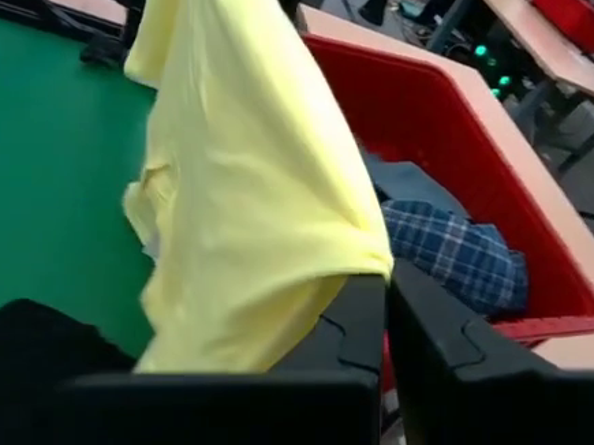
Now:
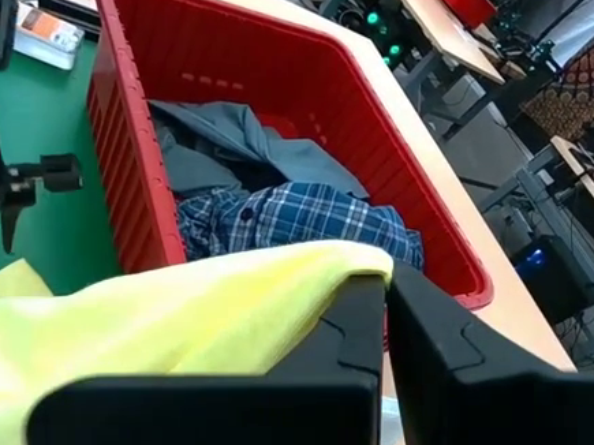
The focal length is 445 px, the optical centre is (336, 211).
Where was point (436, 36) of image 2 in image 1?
[549, 63]
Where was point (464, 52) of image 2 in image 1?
[582, 78]
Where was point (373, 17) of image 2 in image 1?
[481, 49]
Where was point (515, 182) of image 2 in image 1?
out of view
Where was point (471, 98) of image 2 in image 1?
[592, 127]
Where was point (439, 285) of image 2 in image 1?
[545, 309]
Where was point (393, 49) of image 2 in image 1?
[503, 80]
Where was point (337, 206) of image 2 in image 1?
[436, 222]
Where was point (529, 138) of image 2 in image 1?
out of view
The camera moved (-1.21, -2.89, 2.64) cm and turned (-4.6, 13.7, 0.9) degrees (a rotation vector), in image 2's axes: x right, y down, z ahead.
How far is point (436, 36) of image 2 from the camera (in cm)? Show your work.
In image 1: (549, 63)
Lens distortion: small
With the camera's turn undone = (549, 63) rotated by (4.6, -13.7, -0.9) degrees = (431, 33)
Parallax in x = 431 - 436 = -5 px, too small to triangulate
Depth: about 262.6 cm
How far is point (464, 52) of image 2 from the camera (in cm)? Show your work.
In image 1: (582, 78)
Lens distortion: small
With the camera's turn undone = (582, 78) rotated by (4.6, -13.7, -0.9) degrees = (459, 50)
Parallax in x = 459 - 464 = -5 px, too small to triangulate
Depth: about 279.4 cm
